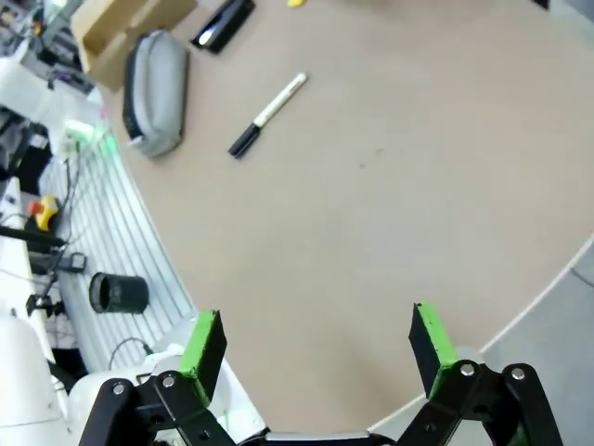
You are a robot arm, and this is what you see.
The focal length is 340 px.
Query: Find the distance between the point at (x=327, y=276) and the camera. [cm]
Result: Estimated at 35.0 centimetres.
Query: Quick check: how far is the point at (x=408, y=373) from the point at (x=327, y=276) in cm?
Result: Close to 13.1 centimetres.
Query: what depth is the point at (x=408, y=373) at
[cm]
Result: The point at (x=408, y=373) sits about 29.9 centimetres away.
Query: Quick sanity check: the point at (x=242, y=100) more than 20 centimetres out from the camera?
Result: yes
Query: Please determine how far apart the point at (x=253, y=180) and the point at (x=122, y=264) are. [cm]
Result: They're about 45.2 centimetres apart.
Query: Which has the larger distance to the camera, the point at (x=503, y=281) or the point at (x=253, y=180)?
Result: The point at (x=253, y=180).
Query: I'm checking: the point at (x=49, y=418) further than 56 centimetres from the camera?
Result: no
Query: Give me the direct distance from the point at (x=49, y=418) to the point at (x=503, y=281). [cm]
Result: Close to 47.9 centimetres.
